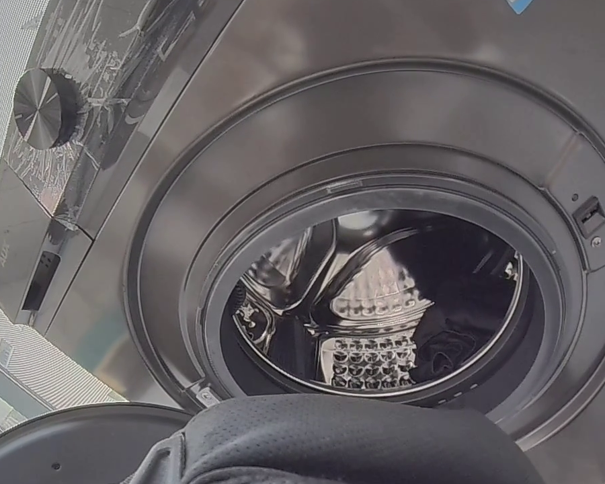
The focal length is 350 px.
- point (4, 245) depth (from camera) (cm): 26
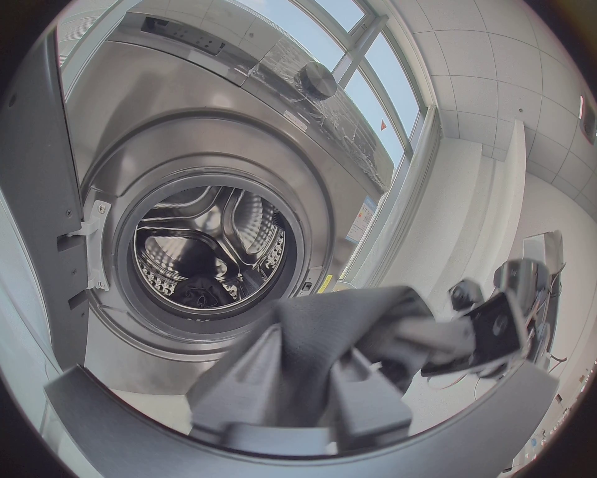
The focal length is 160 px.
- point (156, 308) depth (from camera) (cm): 23
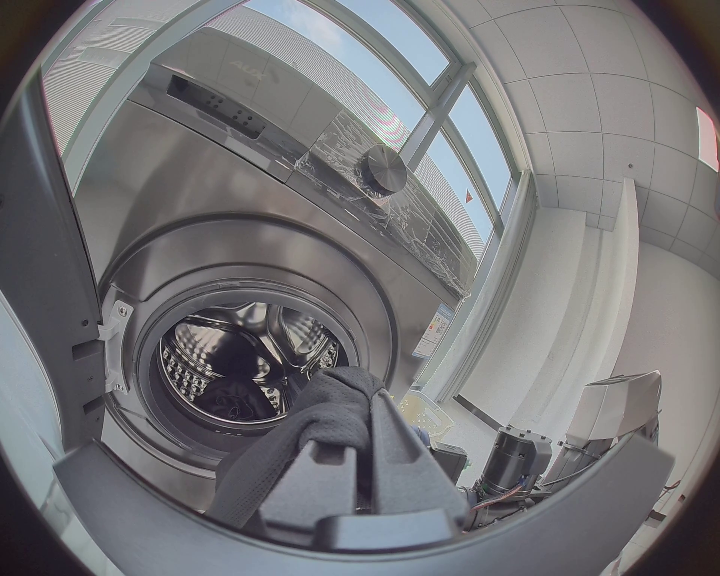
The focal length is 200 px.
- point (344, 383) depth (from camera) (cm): 8
